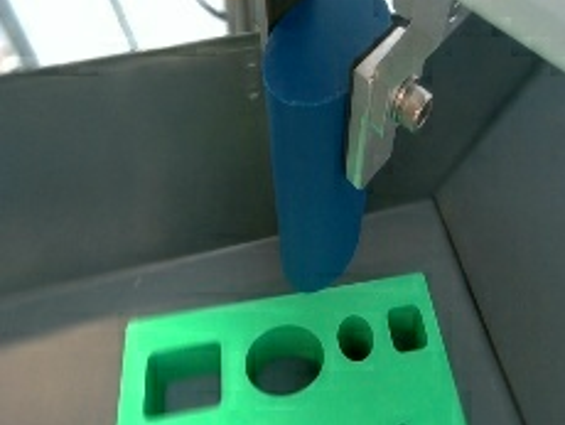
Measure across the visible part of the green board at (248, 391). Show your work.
True span ≈ 23.0 cm
Edge pixels: (121, 391), (455, 391)
Span in the image = 455 - 121 = 334 px
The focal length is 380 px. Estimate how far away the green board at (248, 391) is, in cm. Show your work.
Distance from the camera = focal length · true span / span in the image = 380 · 23.0 / 334 = 26.2 cm
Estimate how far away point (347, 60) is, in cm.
12.4
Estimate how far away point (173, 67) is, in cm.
28.5
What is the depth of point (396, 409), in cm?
26.0
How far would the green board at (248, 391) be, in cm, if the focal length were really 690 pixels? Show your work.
Distance from the camera = focal length · true span / span in the image = 690 · 23.0 / 334 = 47.5 cm
